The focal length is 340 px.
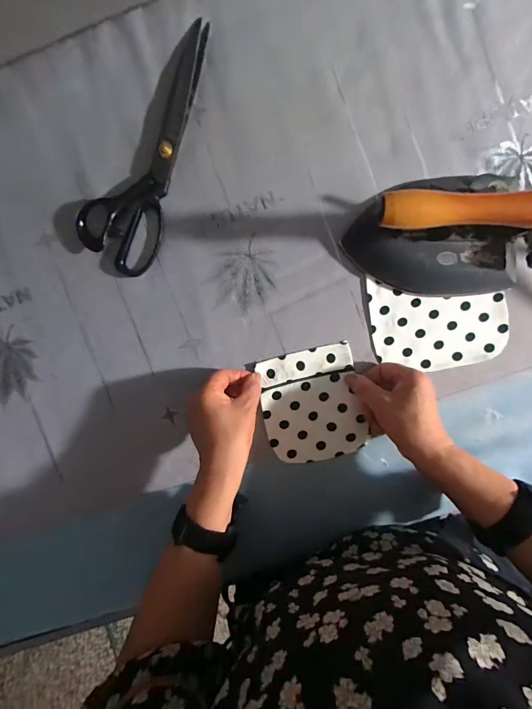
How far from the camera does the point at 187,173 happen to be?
0.408m

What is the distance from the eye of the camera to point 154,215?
0.415 meters

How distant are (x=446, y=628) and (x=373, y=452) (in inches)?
9.04

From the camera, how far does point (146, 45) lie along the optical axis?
39.8cm

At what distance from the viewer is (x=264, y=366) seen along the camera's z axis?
423 mm

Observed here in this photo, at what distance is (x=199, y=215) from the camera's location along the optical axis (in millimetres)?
413

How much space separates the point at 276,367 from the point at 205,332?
0.100 m

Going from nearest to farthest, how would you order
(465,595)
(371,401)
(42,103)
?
1. (465,595)
2. (371,401)
3. (42,103)

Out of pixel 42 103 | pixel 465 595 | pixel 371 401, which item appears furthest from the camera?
pixel 42 103

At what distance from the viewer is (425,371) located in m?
0.414

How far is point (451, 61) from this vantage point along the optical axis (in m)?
0.394

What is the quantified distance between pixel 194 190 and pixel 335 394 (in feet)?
0.982

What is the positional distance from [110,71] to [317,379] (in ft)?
1.461

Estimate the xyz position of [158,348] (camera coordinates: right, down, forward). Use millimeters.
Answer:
(-136, -7, 431)

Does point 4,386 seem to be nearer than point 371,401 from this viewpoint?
No

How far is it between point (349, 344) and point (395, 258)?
0.363 feet

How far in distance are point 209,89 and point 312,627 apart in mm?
533

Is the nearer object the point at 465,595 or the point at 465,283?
the point at 465,595

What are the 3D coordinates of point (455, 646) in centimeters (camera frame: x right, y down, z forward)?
(10.3, 16.0, 18.7)

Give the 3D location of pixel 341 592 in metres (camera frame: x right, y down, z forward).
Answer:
(0.057, 0.180, 0.259)

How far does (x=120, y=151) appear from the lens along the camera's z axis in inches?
16.39

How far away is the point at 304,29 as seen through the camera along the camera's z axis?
390 mm
